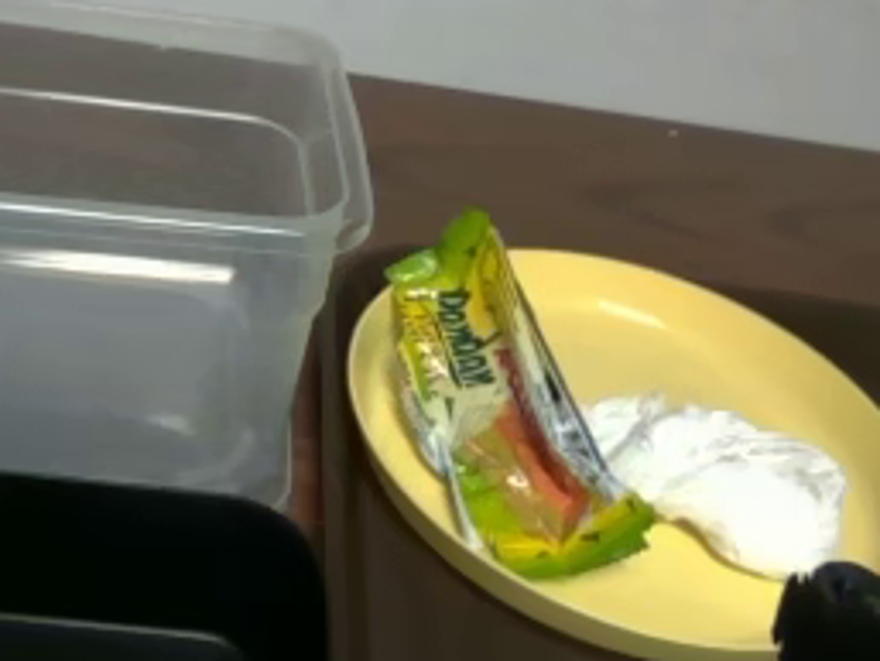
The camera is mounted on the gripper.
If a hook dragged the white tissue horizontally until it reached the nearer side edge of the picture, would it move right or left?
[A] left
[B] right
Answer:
B
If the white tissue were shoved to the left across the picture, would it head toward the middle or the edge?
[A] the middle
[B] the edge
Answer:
A
